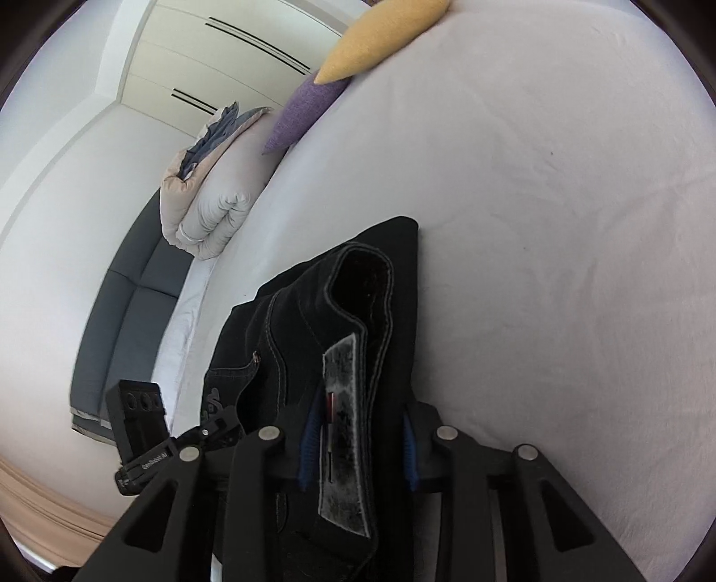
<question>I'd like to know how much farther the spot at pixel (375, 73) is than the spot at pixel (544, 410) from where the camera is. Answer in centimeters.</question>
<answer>36.5</answer>
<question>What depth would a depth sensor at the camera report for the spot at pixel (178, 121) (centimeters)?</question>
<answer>185.4</answer>
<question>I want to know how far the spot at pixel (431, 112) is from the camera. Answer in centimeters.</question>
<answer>18.6</answer>
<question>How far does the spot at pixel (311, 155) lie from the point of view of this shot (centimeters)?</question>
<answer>47.2</answer>
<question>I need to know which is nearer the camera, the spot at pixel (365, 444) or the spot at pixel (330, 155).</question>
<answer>spot at pixel (365, 444)</answer>
